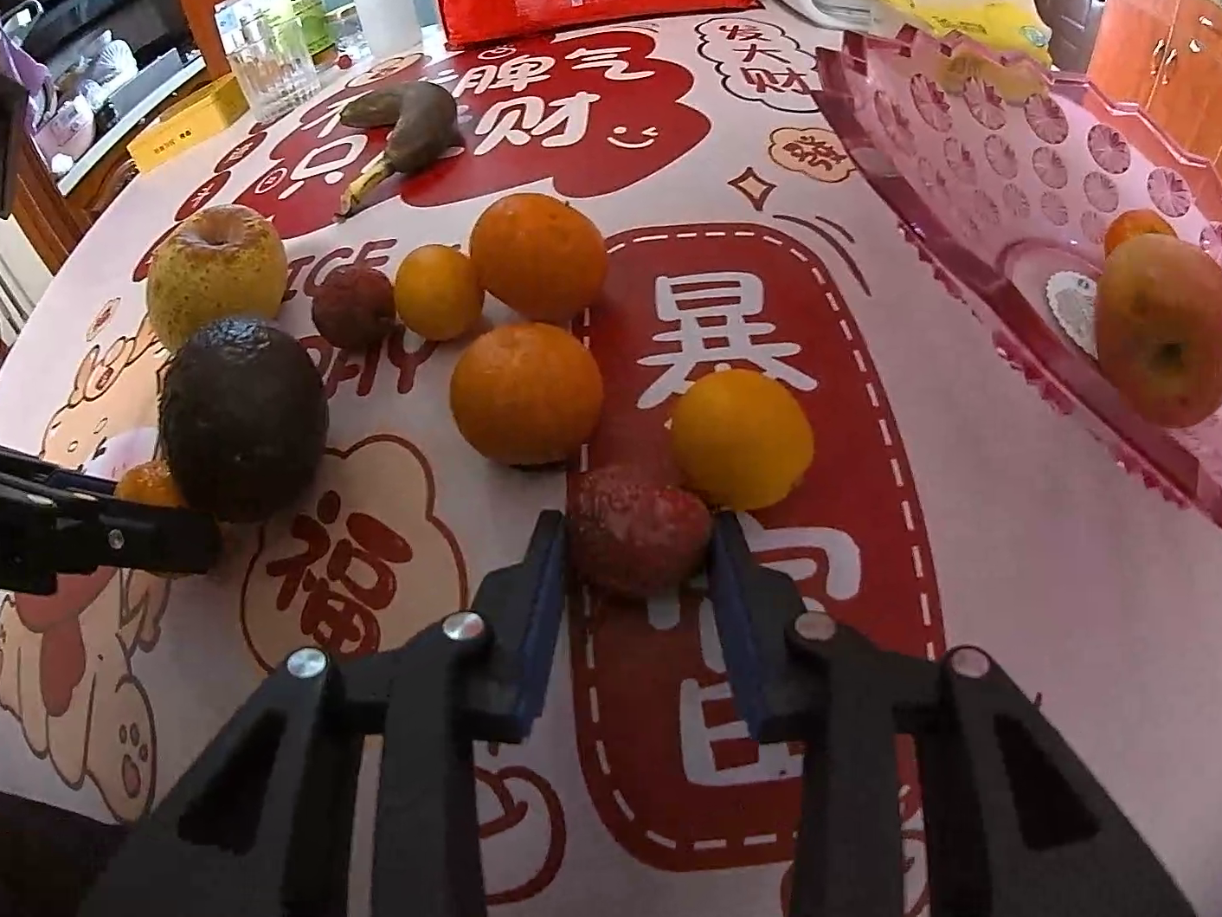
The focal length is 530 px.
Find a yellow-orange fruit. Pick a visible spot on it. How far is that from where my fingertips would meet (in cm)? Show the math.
Where the fingertips would meet: pixel (640, 533), depth: about 12.9 cm
Yellow-orange fruit: pixel (740, 440), depth: about 11.7 cm
Ahead = object depth - fingertip depth = 11.7 - 12.9 = -1.2 cm
Right of the fingertips: about 2.2 cm
Down from the fingertips: about -2.5 cm
Straight-line distance = sqrt(ahead^2 + right^2 + down^2) = sqrt((-1.2)^2 + 2.2^2 + (-2.5)^2) = 3.5 cm
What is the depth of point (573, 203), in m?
0.219
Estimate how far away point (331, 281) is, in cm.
16.3
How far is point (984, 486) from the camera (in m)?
0.130
